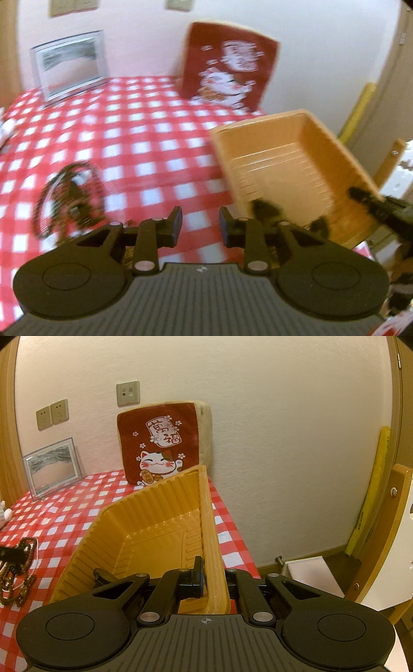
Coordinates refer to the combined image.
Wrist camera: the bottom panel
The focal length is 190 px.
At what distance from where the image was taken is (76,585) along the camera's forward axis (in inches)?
7.83

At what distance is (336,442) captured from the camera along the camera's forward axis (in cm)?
79.7

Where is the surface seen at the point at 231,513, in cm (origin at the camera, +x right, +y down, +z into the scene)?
(11.7, -0.8, 90.5)

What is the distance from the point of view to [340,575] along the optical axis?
113.0cm

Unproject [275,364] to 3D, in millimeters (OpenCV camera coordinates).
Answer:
(278, -606, 568)

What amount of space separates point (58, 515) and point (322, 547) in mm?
1497

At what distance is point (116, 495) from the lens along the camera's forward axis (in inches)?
19.68

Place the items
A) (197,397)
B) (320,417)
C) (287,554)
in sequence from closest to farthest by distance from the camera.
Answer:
(197,397)
(320,417)
(287,554)

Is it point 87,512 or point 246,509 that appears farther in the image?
point 246,509

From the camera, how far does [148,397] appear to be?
1.900 feet

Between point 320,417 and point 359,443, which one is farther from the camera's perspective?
point 359,443

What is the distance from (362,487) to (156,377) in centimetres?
135.8

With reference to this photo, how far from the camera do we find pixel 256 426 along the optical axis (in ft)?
2.324

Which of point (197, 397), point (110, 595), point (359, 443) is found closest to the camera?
point (110, 595)

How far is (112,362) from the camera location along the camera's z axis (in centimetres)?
47.2

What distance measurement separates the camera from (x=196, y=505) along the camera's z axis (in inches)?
12.82

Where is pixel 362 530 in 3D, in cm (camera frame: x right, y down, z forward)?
(117.3, 11.8, 110.7)

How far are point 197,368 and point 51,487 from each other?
681 millimetres

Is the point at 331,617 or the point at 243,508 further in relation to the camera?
the point at 243,508

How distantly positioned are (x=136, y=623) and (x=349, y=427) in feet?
3.870

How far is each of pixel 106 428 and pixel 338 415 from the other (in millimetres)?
1075

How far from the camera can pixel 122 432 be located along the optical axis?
1.550 feet

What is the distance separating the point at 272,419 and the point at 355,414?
1.856 ft
